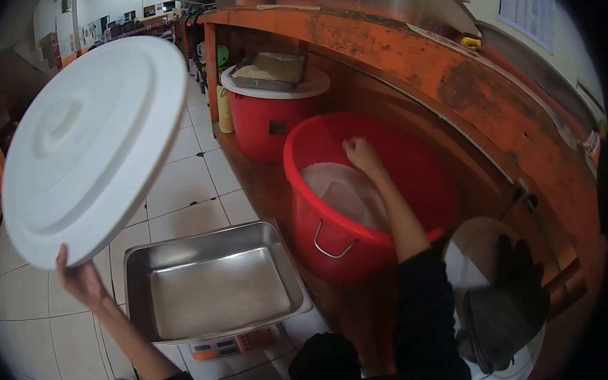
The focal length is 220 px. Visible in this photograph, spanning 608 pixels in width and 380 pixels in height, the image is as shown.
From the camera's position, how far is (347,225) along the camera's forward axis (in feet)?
1.279

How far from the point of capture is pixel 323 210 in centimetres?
40.4

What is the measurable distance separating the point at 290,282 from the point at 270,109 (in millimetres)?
681

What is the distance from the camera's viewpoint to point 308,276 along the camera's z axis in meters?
0.715

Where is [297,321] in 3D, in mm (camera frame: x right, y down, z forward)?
(-13, 476, 680)

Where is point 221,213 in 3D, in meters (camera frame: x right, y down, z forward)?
(-0.393, 0.117, 0.984)

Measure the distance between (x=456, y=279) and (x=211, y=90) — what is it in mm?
1341

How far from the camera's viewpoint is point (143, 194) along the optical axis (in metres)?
0.206

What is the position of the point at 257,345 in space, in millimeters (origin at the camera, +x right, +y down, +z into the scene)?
(-141, 521, 569)

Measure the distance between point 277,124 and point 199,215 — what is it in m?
0.561

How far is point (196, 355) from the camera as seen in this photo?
493 millimetres

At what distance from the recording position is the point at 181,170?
113.1 centimetres

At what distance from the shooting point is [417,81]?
18.7 cm

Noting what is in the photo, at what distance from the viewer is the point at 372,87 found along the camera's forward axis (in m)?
1.199

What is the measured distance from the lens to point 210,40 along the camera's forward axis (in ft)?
2.958
